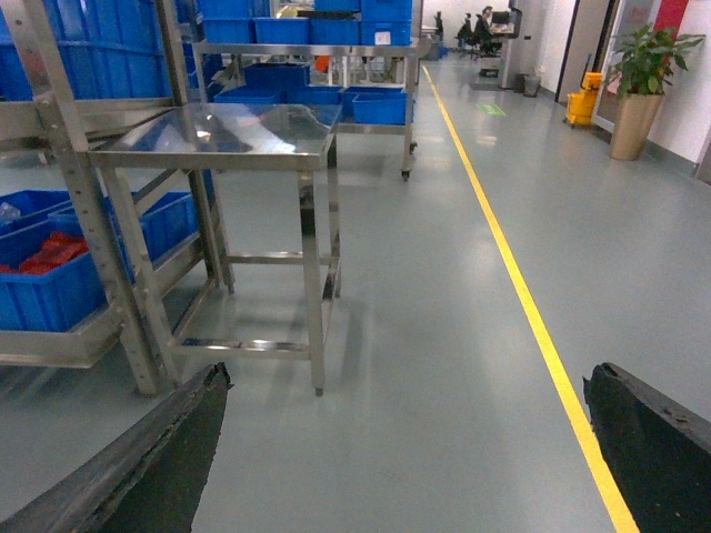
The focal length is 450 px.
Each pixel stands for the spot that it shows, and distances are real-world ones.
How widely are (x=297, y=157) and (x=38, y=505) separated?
1011mm

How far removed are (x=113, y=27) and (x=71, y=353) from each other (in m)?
0.93

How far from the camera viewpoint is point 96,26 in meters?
1.22

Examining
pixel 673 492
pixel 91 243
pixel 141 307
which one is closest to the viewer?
pixel 673 492

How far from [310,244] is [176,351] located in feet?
1.91

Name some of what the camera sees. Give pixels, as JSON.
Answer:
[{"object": "steel table", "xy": [221, 139]}]

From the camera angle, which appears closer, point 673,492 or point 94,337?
point 673,492

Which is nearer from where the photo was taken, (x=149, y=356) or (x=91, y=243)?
(x=91, y=243)

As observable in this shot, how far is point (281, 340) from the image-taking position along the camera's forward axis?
66.59 inches

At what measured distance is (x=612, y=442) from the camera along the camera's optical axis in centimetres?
9.2

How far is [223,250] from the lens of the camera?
72.85 inches

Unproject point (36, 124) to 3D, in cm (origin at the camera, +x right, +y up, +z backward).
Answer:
(-69.4, 32.3, -94.4)

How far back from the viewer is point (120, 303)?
1.22 m

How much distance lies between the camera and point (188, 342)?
1.39 meters

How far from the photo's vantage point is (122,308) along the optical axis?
4.033 feet

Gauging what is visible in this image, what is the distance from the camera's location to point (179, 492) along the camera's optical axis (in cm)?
7.9

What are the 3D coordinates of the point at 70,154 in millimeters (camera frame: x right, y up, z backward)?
(-657, 275, -998)

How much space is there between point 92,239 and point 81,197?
11.3 cm
